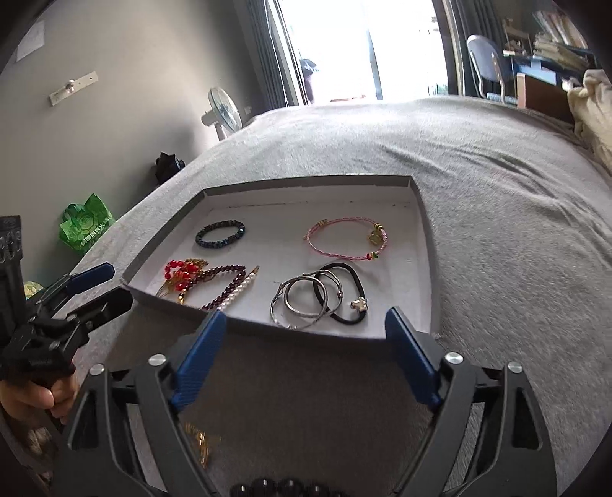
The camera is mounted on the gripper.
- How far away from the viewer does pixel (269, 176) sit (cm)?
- 39.1 cm
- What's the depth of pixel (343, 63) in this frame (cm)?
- 204.7 cm
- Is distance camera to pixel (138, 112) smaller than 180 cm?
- yes
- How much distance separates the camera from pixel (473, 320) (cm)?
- 13.4 cm
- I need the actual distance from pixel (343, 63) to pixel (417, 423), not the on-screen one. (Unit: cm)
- 301.5 cm
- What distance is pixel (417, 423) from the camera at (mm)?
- 98 mm
